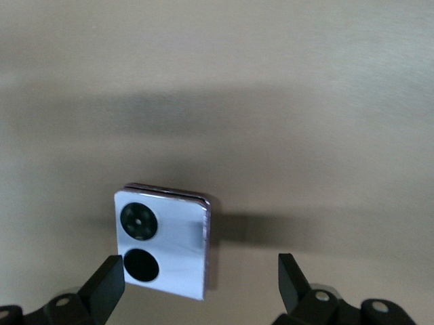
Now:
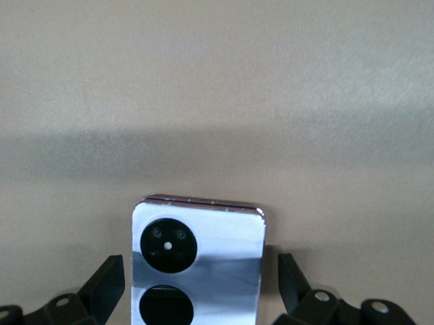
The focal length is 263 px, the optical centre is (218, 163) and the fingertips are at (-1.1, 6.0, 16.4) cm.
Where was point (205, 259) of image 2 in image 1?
[163, 232]
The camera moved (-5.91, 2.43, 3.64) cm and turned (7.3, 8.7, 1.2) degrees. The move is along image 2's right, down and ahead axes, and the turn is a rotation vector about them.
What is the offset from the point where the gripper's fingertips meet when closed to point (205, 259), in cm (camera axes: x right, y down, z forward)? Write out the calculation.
Match in image 1: (163, 232)
Lens distortion: small
Corrected for the turn = (163, 232) rotated by (-7.3, -8.7, -1.2) degrees = (118, 275)
Disparity in x = 118 − 205 = -87 px
Pixels from centre = 118 − 218 = -100 px
Depth = (focal length × move right − pixels from centre × move ahead) ÷ disparity = (263 × (-5.91) − (-100) × 3.64) ÷ (-87) = (-1554.33 − (-364)) ÷ (-87) = -1190.33 ÷ (-87) = 13.7 cm
Right of the camera = (x − centre x) × depth ÷ focal length = (205 − 218) × 13.7 ÷ 263 = -0.7 cm
Down from the camera = (y − centre y) × depth ÷ focal length = (259 − 163) × 13.7 ÷ 263 = 5.0 cm
From the fingertips = (right, down, depth) − fingertips = (-0.7, 5.0, 13.7) − (-1.1, 6.0, 16.4) = (0.4, -1.0, -2.7) cm
Between the fingers? maybe
